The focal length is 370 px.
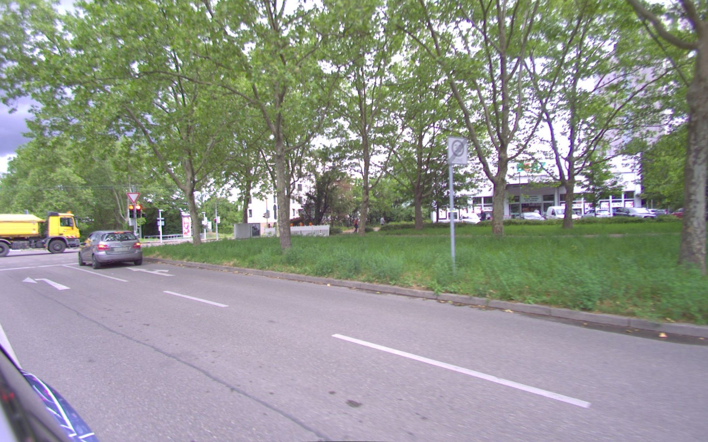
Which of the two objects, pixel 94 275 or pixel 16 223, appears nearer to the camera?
pixel 94 275

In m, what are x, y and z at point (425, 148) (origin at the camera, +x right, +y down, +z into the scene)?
(5.99, -5.40, 28.54)

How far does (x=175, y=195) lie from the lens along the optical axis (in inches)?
2765

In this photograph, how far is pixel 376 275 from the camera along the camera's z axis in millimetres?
8606

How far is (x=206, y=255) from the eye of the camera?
48.9 ft

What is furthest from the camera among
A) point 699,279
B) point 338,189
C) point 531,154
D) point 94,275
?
point 338,189

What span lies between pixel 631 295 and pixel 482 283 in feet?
7.90

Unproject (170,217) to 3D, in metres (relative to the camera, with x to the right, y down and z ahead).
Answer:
(-36.81, -0.35, 75.92)

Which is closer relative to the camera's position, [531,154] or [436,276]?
[436,276]

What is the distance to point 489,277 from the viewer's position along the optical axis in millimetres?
7532

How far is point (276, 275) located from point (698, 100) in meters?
10.0

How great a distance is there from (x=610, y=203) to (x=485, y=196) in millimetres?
14556

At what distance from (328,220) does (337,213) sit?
20.5 ft

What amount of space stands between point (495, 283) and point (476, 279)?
35 centimetres

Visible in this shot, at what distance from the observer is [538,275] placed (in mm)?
6212

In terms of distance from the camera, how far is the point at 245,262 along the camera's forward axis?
12.9 meters

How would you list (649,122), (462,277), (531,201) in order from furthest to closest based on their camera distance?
1. (531,201)
2. (649,122)
3. (462,277)

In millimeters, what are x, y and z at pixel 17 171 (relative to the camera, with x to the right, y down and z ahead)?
(-54940, -7846, 61115)

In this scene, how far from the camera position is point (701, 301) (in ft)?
15.4

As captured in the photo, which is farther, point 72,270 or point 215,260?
point 72,270

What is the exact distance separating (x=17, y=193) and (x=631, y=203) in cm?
8734

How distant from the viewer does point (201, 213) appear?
73431mm

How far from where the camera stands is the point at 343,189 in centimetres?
4089
